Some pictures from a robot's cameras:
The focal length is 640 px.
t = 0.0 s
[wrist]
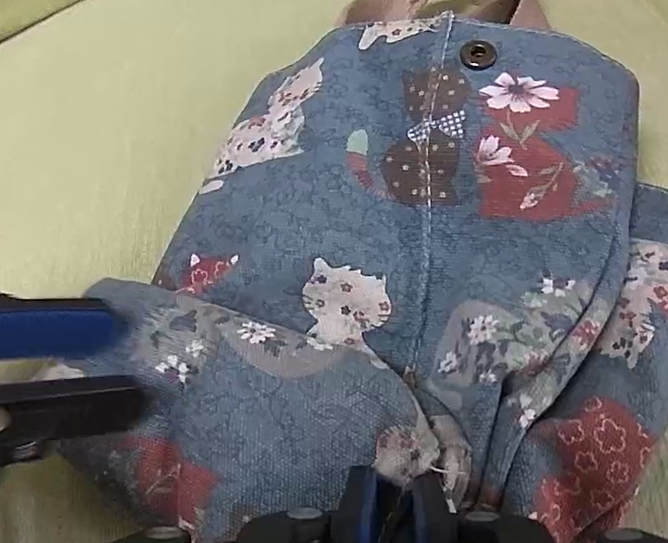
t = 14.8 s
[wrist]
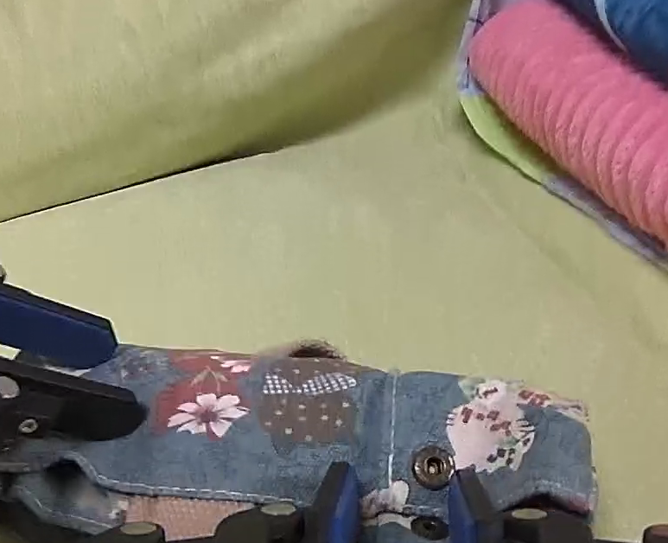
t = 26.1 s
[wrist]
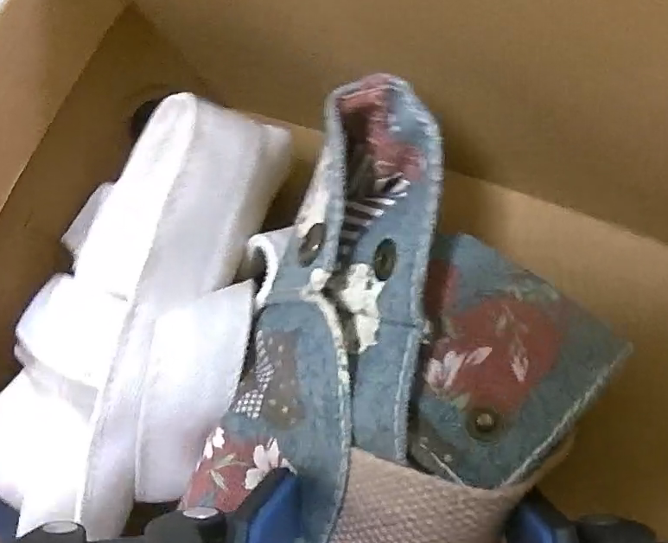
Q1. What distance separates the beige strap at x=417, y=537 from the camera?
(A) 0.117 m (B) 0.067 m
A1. A

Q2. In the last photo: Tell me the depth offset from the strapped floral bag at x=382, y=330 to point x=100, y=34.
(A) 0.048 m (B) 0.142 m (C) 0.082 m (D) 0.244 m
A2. C

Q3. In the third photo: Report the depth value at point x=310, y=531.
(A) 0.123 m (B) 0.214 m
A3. A

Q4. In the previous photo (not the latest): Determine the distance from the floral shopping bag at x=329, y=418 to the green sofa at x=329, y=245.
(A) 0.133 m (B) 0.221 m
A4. B

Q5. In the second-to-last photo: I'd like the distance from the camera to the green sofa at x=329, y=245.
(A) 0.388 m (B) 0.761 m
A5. A

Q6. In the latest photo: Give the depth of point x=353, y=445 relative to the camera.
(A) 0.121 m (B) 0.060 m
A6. A

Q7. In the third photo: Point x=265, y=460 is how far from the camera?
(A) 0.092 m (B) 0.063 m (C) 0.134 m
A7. C

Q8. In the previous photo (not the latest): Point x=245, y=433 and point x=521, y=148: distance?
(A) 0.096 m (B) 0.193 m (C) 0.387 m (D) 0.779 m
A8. C

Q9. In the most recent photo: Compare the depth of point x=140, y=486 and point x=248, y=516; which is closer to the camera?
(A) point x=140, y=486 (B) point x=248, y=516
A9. B

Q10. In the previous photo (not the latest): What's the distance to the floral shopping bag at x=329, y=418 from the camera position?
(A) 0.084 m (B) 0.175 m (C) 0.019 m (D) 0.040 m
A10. B

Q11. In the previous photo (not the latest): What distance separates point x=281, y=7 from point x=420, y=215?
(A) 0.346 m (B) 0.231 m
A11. B

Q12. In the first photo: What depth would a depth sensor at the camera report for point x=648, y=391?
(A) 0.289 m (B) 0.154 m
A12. B

